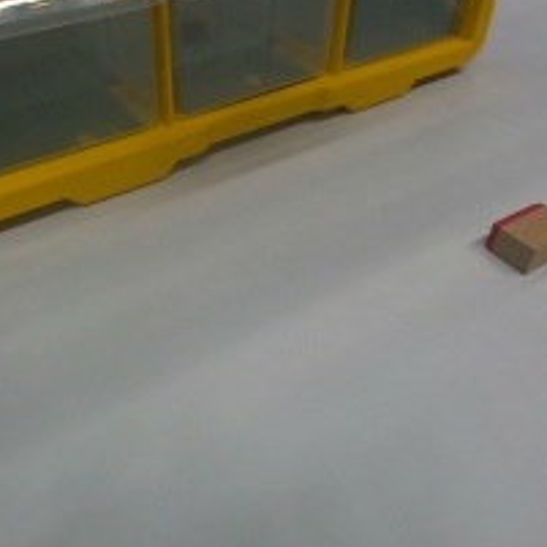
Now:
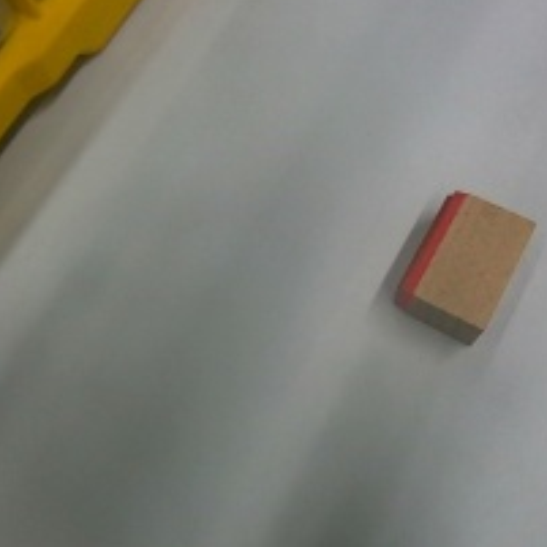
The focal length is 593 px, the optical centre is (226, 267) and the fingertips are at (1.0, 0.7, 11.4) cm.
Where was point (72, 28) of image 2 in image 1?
[351, 87]
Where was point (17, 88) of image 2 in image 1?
[312, 98]
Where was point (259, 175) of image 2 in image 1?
[424, 180]
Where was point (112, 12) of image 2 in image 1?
[370, 97]
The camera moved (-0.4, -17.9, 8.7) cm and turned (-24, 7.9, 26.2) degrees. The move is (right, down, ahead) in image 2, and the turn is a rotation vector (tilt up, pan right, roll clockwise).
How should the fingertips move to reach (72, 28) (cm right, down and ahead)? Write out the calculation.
In image 1: (351, 87)
Lens distortion: small
Corrected for the turn = (351, 87) rotated by (24, -7.9, -26.2) degrees = (109, -264)
Disparity in y = -264 − 28 = -292 px
Pixels from centre = -264 − 267 = -531 px
Depth = (focal length × move down − pixels from centre × move ahead) / disparity = (593 × (-17.9) − (-531) × 8.7) / (-292) = (-10614.7 − (-4619.7)) / (-292) = -5995 / (-292) = 20.5 cm
Right of the camera = (x − centre x) × depth / focal length = (72 − 226) × 20.5 / 593 = -5.3 cm
Down from the camera = (y − centre y) × depth / focal length = (28 − 267) × 20.5 / 593 = -8.3 cm
From the fingertips = (right, down, depth) − fingertips = (-5.3, -8.3, 20.5) − (1.0, 0.7, 11.4) = (-6.3, -9.0, 9.1) cm
Between the fingers? no
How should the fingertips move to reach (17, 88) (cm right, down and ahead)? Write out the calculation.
In image 1: (312, 98)
Lens distortion: small
Corrected for the turn = (312, 98) rotated by (24, -7.9, -26.2) degrees = (71, -227)
Disparity in y = -227 − 88 = -315 px
Pixels from centre = -227 − 267 = -494 px
Depth = (focal length × move down − pixels from centre × move ahead) / disparity = (593 × (-17.9) − (-494) × 8.7) / (-315) = (-10614.7 − (-4297.8)) / (-315) = -6316.9 / (-315) = 20.1 cm
Right of the camera = (x − centre x) × depth / focal length = (17 − 226) × 20.1 / 593 = -7.1 cm
Down from the camera = (y − centre y) × depth / focal length = (88 − 267) × 20.1 / 593 = -6.1 cm
From the fingertips = (right, down, depth) − fingertips = (-7.1, -6.1, 20.1) − (1.0, 0.7, 11.4) = (-8.1, -6.8, 8.7) cm
Between the fingers? no
